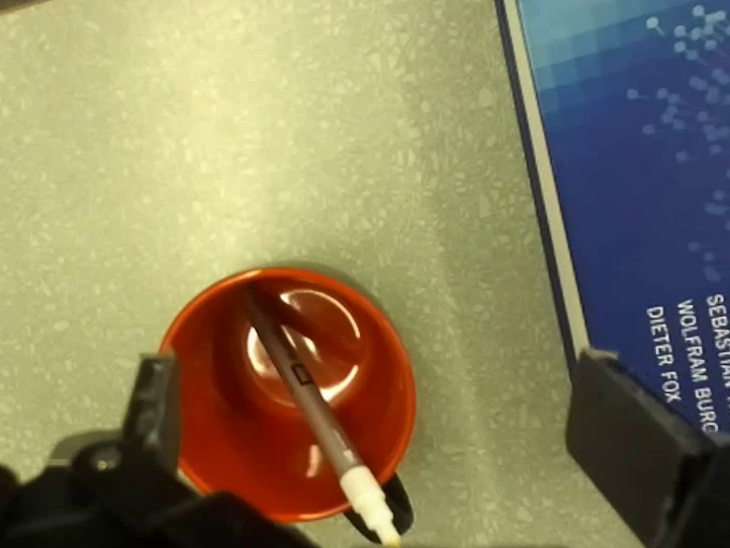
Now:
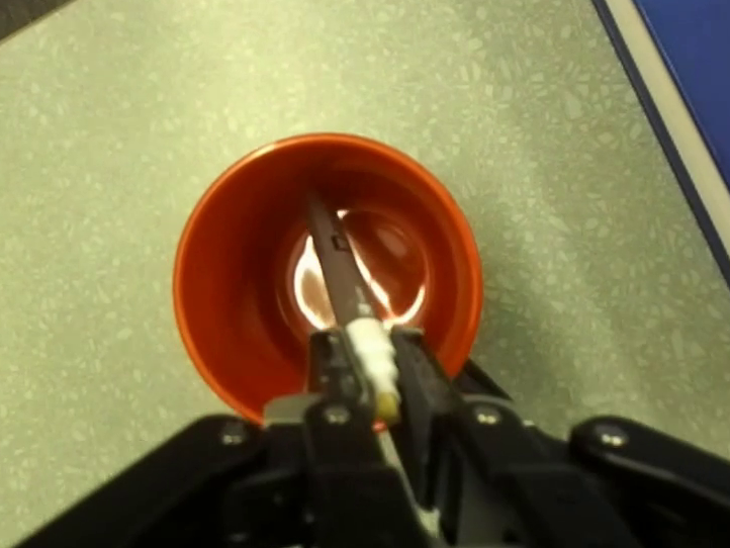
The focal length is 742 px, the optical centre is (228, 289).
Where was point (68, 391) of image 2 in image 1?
[1, 367]
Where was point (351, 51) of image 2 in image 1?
[306, 113]
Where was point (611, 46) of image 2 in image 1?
[525, 162]
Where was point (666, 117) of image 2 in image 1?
[554, 238]
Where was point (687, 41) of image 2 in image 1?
[580, 194]
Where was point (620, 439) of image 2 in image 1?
on the gripper
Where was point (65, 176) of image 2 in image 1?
[21, 170]
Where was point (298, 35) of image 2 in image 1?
[261, 88]
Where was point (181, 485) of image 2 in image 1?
on the gripper
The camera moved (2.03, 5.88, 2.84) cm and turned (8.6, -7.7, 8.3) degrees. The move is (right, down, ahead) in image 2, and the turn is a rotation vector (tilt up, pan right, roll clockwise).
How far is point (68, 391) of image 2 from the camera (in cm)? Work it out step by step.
In image 1: (1, 367)
Lens distortion: small
Corrected for the turn = (1, 367) rotated by (-8.6, 7.7, -8.3) degrees = (123, 503)
Disparity in y = 503 - 391 = 112 px
Pixels from centre = 503 - 289 = 214 px
Depth = (focal length · move down - pixels from centre · move ahead) / disparity = (742 · 5.88 - 214 · 2.84) / 112 = (4362.96 - 607.76) / 112 = 3755.2 / 112 = 33.5 cm
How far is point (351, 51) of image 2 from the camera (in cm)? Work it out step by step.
In image 1: (306, 113)
Lens distortion: small
Corrected for the turn = (306, 113) rotated by (-8.6, 7.7, -8.3) degrees = (387, 208)
Disparity in y = 208 - 51 = 157 px
Pixels from centre = 208 - 289 = -81 px
Depth = (focal length · move down - pixels from centre · move ahead) / disparity = (742 · 5.88 - (-81) · 2.84) / 157 = (4362.96 - (-230.04)) / 157 = 4593 / 157 = 29.3 cm
